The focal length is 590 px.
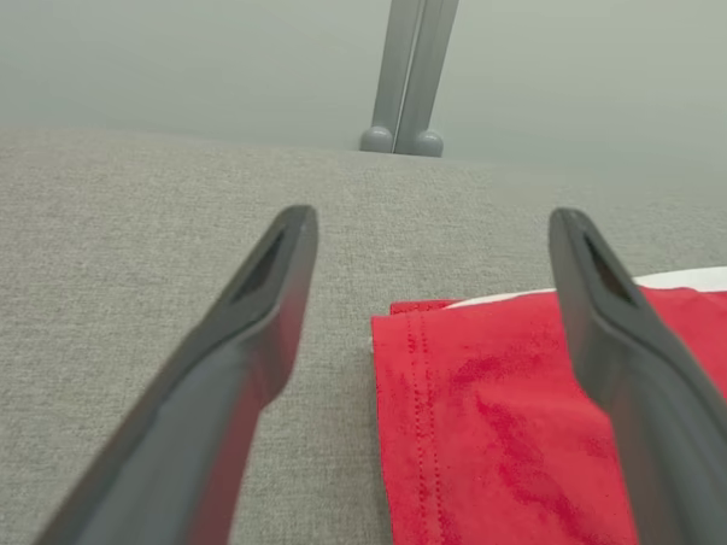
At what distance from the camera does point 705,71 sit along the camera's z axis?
27.40 inches

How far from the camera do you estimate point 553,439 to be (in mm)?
198

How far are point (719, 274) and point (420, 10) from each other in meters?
0.466

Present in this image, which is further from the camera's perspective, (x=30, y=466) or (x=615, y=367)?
(x=30, y=466)

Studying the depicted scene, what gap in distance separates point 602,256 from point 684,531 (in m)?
0.042

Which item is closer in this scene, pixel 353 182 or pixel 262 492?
pixel 262 492

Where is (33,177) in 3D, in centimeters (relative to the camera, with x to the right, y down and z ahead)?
(-18.2, -5.3, 33.3)

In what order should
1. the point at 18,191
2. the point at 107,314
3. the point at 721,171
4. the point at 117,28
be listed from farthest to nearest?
the point at 721,171 → the point at 117,28 → the point at 18,191 → the point at 107,314

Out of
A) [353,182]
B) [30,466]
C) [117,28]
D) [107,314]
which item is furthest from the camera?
[117,28]

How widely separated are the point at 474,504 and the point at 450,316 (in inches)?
2.44

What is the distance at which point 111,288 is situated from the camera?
27.1 centimetres

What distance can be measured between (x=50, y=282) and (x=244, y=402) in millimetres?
228

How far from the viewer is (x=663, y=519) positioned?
0.206 ft

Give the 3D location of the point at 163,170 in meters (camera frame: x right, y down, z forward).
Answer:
(-0.118, -0.061, 0.354)

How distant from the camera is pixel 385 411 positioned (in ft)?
0.634

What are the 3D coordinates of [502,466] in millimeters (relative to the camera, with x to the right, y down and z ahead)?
(45, 62, 197)

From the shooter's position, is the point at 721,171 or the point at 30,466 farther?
the point at 721,171

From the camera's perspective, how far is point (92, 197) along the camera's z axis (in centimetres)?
32.3

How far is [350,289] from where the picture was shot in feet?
0.944

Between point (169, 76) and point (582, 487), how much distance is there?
2.027 ft

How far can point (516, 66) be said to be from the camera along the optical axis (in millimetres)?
674

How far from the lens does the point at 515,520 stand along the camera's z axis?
188 mm
